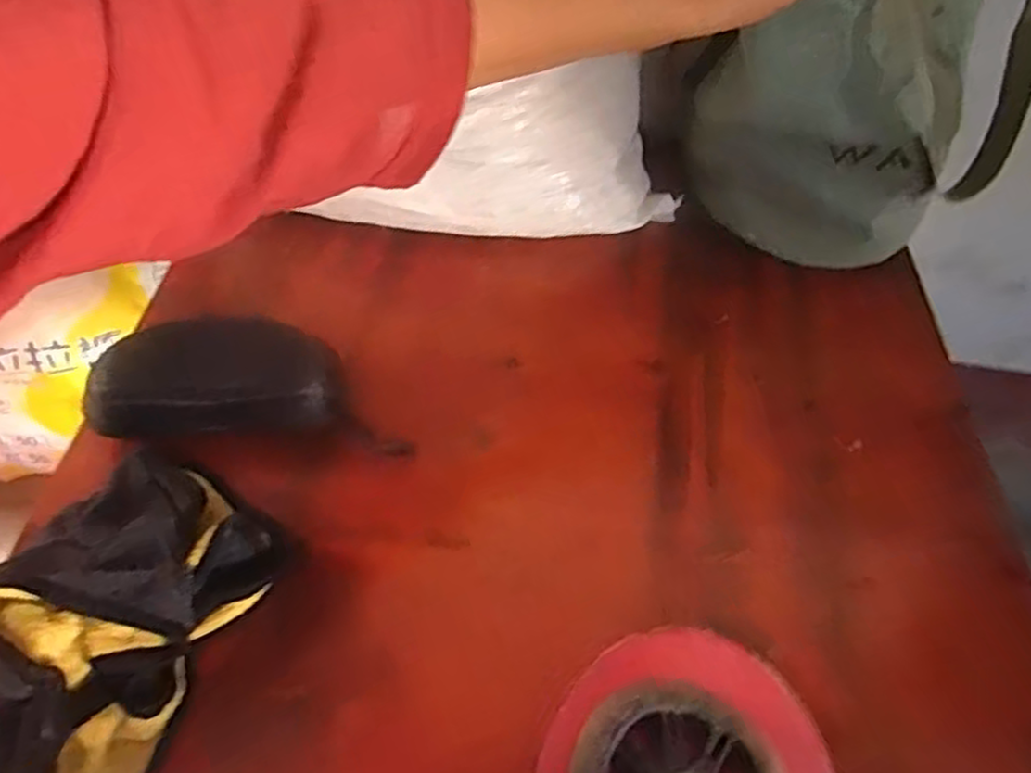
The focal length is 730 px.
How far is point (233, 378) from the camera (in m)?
0.446
